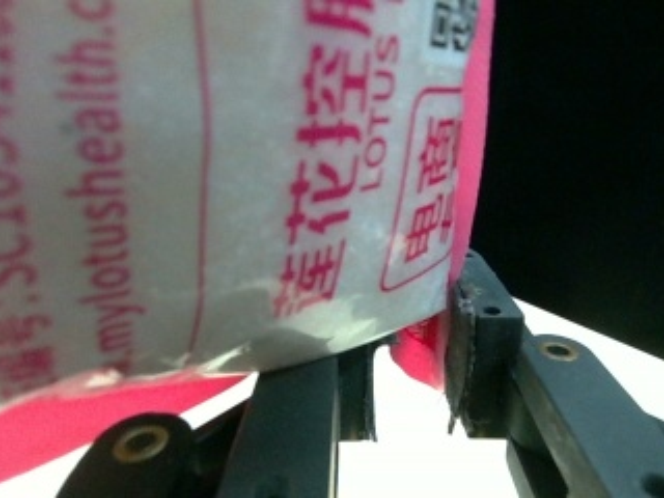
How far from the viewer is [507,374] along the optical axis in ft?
0.244

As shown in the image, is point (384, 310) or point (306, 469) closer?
point (306, 469)

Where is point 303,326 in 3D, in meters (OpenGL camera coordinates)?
(-0.004, -0.011, -0.066)

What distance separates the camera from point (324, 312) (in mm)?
67

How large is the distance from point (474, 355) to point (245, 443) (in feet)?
0.130

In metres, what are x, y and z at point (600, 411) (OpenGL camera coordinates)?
(0.035, -0.021, -0.056)

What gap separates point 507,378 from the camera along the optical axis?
74 millimetres

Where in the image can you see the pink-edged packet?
(185, 177)

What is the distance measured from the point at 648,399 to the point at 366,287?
227 millimetres

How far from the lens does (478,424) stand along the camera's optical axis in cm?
8.0

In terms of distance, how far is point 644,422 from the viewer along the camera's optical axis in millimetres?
54

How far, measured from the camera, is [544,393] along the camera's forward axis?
0.061m

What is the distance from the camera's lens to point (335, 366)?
70mm

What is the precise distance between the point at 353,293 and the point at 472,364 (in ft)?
0.082

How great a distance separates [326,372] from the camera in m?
0.068

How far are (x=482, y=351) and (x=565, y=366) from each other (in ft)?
0.043
